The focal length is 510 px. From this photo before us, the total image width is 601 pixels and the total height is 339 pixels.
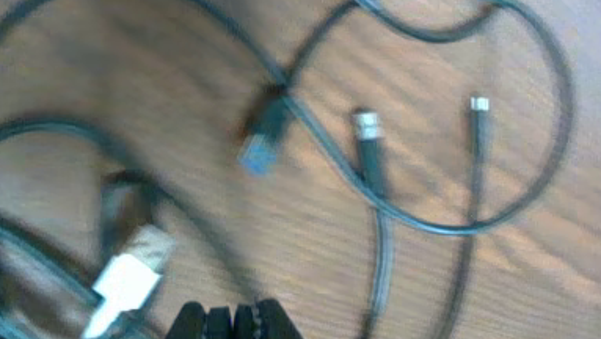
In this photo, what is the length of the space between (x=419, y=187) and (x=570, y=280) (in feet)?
0.48

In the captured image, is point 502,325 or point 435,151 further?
point 502,325

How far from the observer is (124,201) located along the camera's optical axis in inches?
7.27

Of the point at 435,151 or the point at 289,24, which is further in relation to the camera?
the point at 435,151

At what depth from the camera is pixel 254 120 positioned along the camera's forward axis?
21.5cm

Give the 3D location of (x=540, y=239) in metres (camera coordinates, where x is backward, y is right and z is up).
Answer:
(-0.332, 0.144, -0.042)

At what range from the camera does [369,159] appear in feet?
0.81

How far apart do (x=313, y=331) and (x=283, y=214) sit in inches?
2.23

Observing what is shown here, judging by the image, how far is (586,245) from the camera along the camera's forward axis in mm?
360

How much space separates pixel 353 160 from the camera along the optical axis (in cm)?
24.8

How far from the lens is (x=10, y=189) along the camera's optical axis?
6.37 inches

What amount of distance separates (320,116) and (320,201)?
0.127 feet

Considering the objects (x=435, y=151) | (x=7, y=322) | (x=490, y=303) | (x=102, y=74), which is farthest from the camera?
(x=490, y=303)

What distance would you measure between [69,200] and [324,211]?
113 mm

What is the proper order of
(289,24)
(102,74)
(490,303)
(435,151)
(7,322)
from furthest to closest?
(490,303), (435,151), (289,24), (102,74), (7,322)

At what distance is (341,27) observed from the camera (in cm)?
24.2

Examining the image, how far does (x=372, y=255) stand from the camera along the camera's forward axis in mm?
255

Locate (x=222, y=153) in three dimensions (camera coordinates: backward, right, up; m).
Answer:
(-0.207, -0.033, 0.007)

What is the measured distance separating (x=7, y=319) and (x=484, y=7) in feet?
0.93

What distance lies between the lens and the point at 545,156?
0.33 metres

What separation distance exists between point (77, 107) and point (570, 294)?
322mm

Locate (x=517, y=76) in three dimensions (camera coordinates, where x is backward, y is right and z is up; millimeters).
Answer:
(-317, 126, 55)

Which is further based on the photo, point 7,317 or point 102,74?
point 102,74
